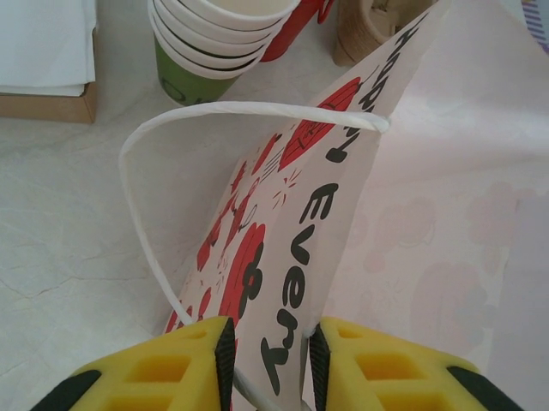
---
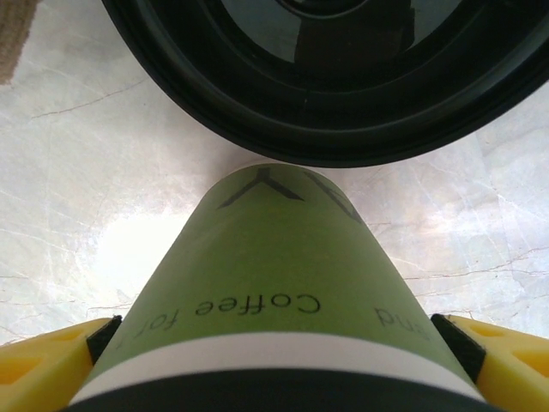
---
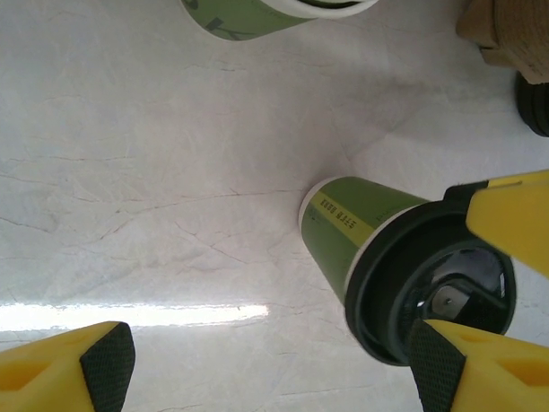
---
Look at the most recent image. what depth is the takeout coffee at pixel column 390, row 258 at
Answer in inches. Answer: About 6.2 inches.
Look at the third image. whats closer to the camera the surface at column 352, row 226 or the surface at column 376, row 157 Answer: The surface at column 352, row 226.
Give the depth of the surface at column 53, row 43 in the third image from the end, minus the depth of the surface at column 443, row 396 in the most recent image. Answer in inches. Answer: 6.6 inches.
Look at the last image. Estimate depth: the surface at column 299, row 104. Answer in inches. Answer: About 9.7 inches.
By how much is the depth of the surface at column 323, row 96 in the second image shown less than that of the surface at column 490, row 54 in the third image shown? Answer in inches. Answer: 8.9 inches.
